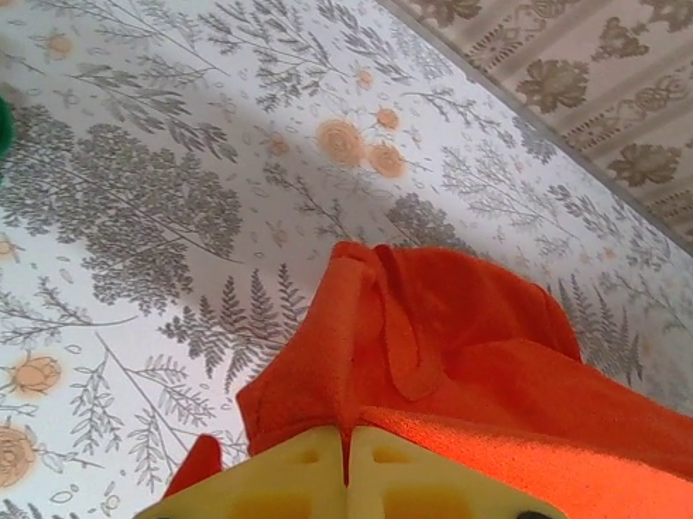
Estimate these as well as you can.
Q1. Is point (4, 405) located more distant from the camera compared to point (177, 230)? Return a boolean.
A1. False

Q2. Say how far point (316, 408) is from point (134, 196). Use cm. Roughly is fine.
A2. Around 26 cm.

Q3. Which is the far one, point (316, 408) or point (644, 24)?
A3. I think point (644, 24).

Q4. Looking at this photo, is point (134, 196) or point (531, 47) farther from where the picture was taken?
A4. That's point (531, 47).

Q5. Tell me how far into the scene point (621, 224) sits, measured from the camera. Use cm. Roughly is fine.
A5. The camera is 57 cm from point (621, 224).

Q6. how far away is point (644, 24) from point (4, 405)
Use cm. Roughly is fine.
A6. ~54 cm

